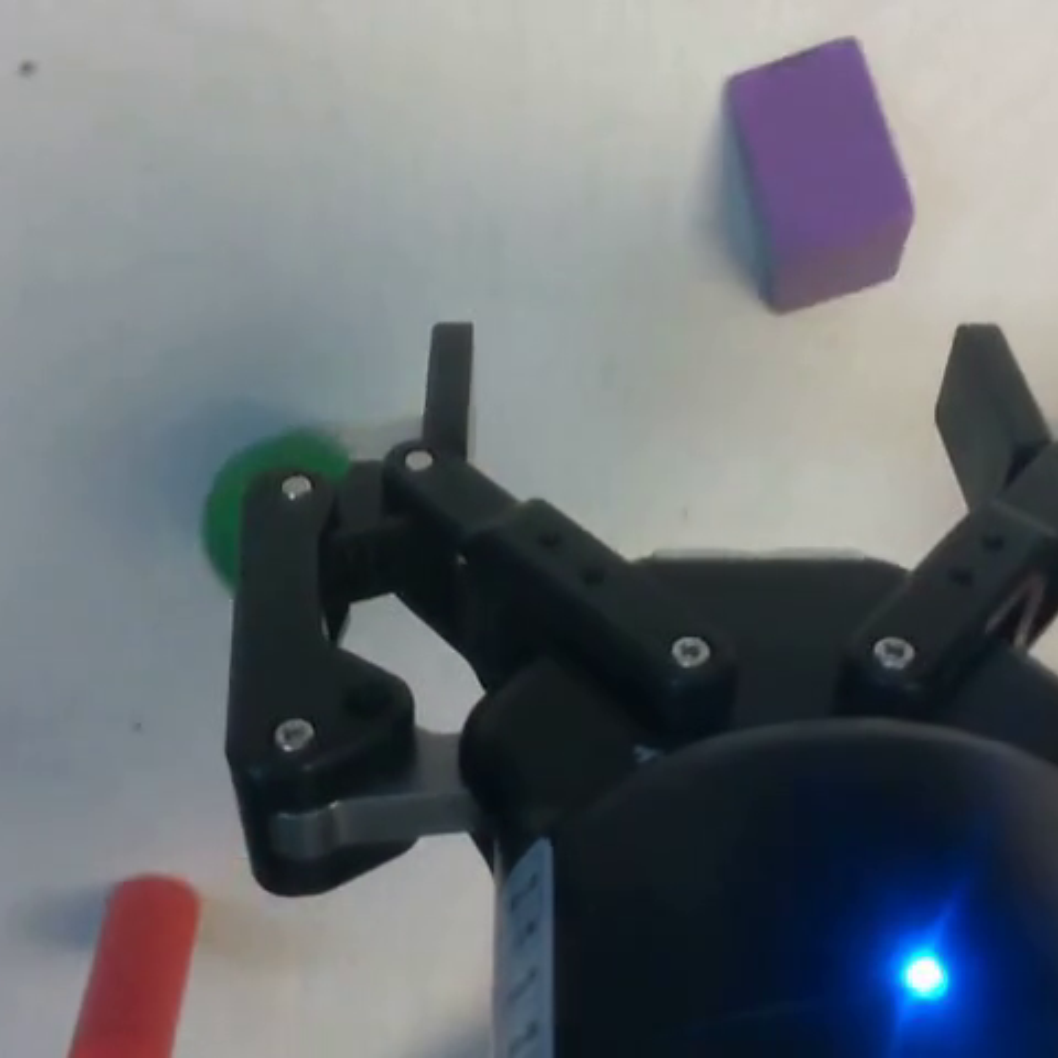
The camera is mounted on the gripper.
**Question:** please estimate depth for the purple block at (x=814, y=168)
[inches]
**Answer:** 10.9

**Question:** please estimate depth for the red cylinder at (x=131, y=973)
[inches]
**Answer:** 15.7

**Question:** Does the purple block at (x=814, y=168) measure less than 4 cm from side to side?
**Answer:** yes

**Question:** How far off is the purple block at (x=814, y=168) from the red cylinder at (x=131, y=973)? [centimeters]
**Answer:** 29.4

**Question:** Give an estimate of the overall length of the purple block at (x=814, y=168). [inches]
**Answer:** 2.1

